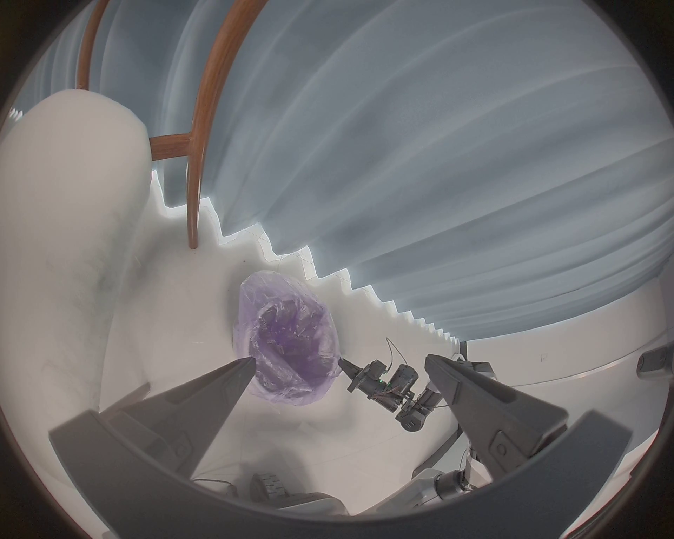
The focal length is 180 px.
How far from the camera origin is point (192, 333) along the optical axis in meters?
0.401

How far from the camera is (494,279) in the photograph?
639 mm

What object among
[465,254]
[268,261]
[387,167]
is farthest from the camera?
[268,261]

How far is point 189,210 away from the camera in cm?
30.4

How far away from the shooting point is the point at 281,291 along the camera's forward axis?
0.360 metres

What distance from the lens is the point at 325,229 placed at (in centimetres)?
54.8

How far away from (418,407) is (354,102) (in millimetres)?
649

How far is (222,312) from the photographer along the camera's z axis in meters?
0.476

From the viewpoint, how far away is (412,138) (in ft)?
0.786

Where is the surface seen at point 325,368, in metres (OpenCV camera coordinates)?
(-0.024, 0.230, 0.393)

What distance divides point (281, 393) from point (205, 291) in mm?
361

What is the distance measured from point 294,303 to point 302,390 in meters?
0.182

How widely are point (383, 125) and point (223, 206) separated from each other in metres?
0.439

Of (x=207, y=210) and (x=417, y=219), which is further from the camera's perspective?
(x=207, y=210)

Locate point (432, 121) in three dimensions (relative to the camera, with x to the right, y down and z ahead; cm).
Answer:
(14.8, -22.7, 21.1)

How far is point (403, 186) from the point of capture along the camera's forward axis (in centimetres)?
41.2

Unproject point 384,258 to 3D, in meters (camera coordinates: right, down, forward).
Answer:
(0.187, -0.044, 0.700)

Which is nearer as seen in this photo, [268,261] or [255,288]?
[255,288]

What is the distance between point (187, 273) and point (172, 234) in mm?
131

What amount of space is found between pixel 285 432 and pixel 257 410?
12.9 centimetres

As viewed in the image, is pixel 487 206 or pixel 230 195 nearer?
pixel 487 206

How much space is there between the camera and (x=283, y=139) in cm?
26.9

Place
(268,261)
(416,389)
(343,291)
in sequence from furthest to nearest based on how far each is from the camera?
1. (416,389)
2. (343,291)
3. (268,261)
